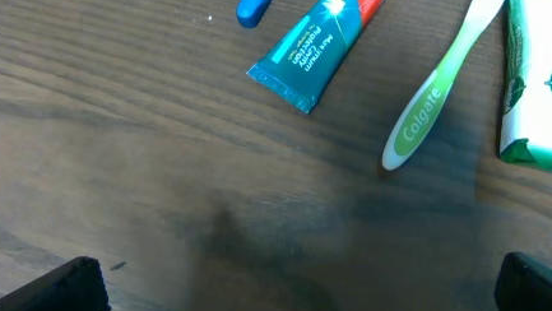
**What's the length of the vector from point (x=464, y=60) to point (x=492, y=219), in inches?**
2.9in

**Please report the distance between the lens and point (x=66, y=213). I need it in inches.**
7.1in

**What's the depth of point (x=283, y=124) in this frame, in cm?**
18.5cm

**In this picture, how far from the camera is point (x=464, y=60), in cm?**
18.9cm

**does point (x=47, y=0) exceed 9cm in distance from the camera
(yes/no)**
Yes

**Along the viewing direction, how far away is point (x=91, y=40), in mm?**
210mm

